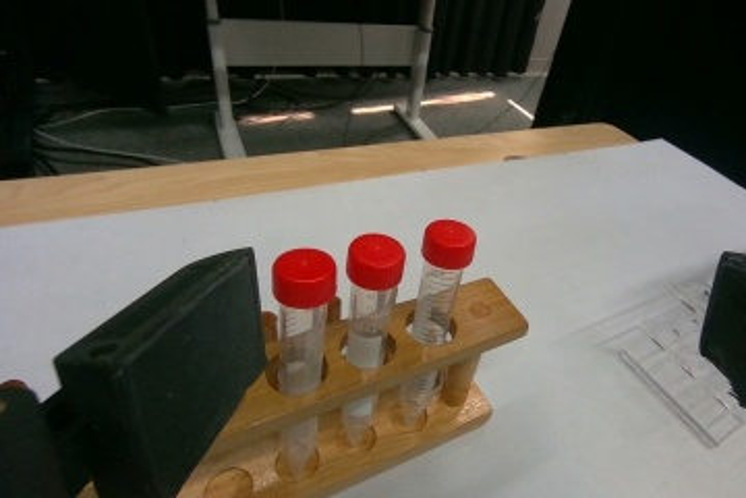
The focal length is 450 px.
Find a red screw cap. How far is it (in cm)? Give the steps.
Position in the image: (450, 237)
Endpoints: (423, 244), (473, 244)
Span in the image = 473 - 423 = 50 px
Real span ≈ 1.9 cm
Distance from the camera = focal length * real span / span in the image = 450 * 1.9 / 50 = 17.1 cm
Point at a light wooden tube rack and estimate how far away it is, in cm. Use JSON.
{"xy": [239, 472], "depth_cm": 20.6}
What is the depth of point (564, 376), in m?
0.299
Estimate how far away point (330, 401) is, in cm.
16.8
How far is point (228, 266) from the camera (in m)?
0.075
